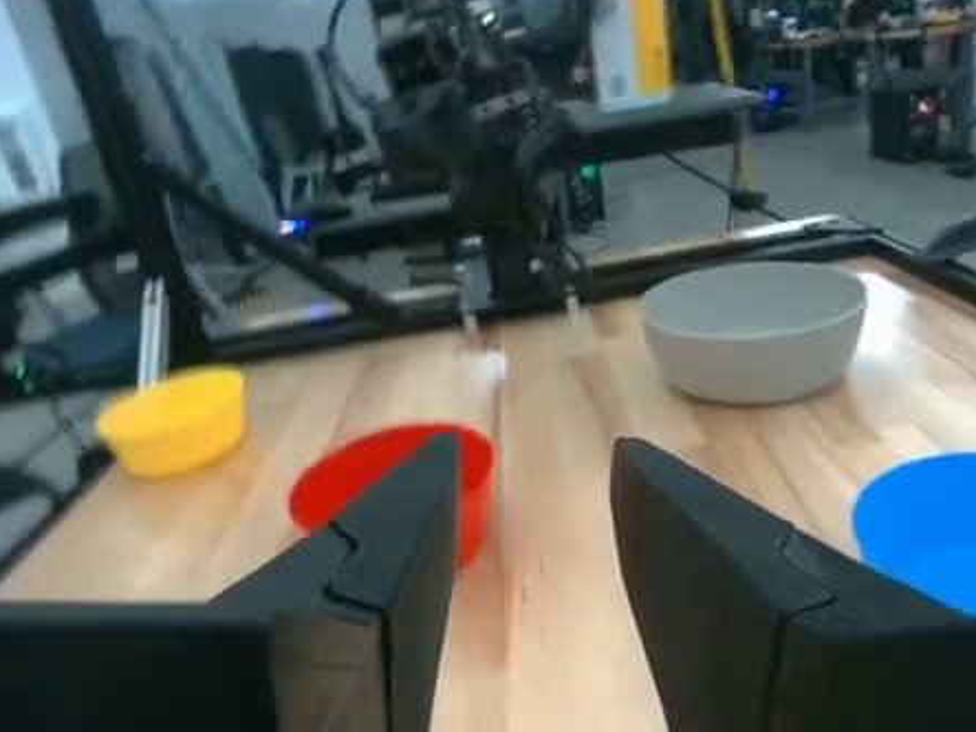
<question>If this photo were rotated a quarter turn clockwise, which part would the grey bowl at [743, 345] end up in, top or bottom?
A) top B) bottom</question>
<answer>B</answer>
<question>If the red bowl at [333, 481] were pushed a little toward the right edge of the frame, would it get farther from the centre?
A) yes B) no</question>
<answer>B</answer>
